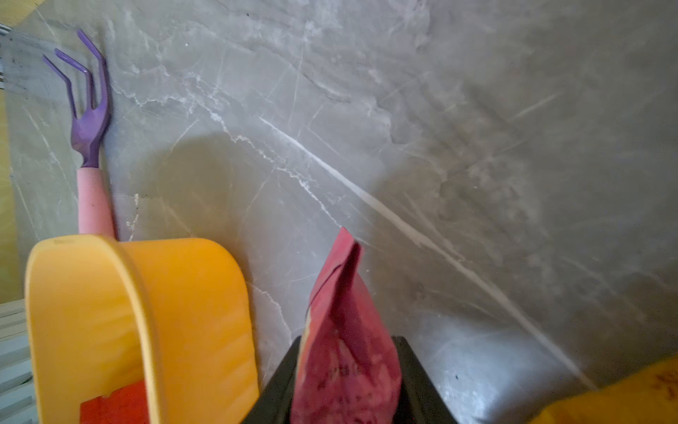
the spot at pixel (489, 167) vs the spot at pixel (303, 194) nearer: spot at pixel (489, 167)
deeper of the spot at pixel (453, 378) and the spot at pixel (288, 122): spot at pixel (288, 122)
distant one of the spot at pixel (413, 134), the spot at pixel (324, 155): spot at pixel (324, 155)
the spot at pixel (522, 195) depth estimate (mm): 96
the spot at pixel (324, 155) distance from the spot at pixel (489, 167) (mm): 80
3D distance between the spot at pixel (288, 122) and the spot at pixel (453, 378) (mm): 151
